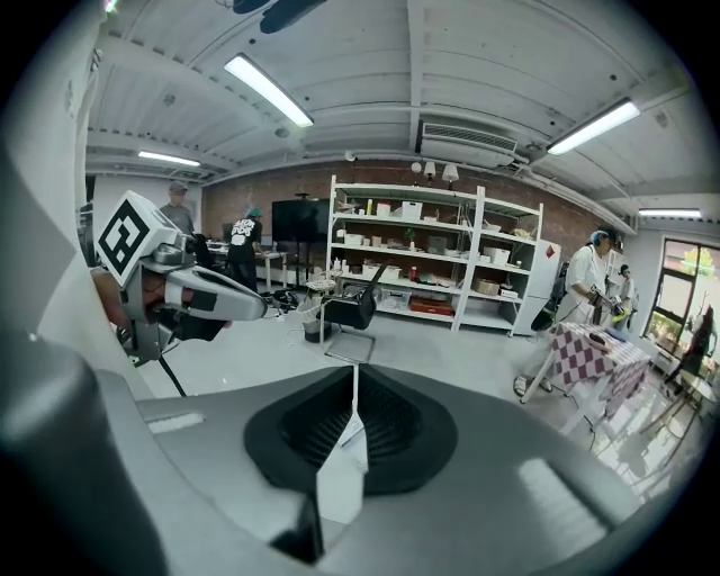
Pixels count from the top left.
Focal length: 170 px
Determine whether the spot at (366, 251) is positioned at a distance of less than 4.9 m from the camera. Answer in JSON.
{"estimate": true}

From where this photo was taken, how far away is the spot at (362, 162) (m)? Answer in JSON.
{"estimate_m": 2.735}

